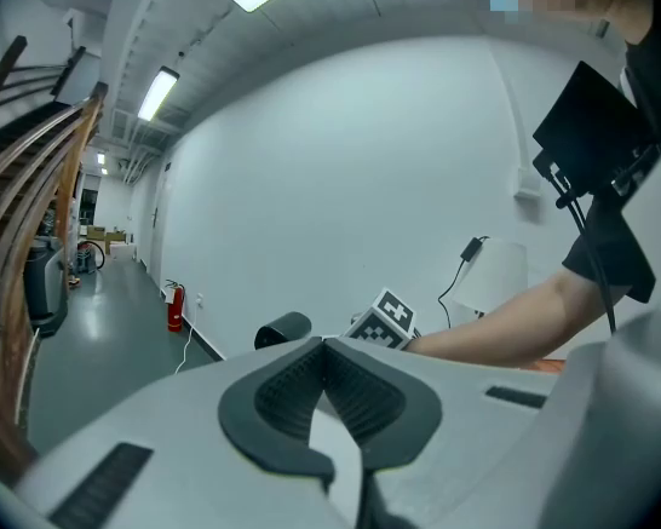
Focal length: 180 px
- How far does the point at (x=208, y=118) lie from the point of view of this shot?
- About 1369 mm
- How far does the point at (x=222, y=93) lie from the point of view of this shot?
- About 1292 mm
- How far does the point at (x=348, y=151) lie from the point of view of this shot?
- About 678 mm
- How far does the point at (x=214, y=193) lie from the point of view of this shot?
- About 1159 mm
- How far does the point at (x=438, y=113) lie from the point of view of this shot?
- About 500 mm
